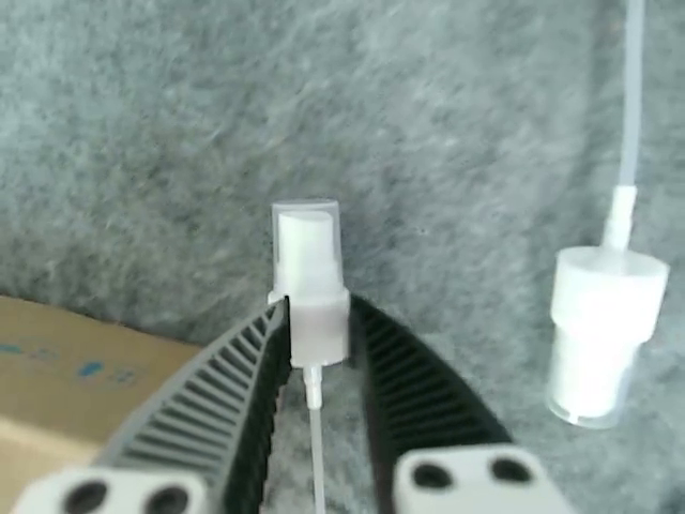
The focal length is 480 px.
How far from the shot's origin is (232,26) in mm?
114

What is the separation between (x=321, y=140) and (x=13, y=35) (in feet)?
0.271

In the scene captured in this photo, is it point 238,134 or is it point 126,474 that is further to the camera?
point 238,134

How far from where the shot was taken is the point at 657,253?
11.8 centimetres

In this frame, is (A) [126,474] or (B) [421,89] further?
(B) [421,89]

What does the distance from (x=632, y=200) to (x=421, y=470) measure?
82 millimetres

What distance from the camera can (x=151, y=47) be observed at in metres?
0.118

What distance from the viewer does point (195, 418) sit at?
0.090 meters

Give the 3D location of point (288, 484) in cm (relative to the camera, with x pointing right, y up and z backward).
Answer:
(-1.6, -6.9, -15.0)

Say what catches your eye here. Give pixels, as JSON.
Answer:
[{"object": "cardboard box", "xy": [64, 354]}]

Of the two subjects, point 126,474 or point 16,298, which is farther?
point 16,298

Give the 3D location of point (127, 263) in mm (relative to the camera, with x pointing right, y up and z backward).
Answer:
(-60, -1, -136)

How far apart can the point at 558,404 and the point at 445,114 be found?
82 mm

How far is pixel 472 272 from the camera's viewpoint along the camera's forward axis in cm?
12.5

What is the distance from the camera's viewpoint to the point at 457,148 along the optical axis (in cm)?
11.7

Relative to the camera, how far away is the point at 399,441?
0.271 feet

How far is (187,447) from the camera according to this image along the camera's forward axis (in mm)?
84

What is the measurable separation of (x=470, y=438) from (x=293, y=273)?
0.054 m
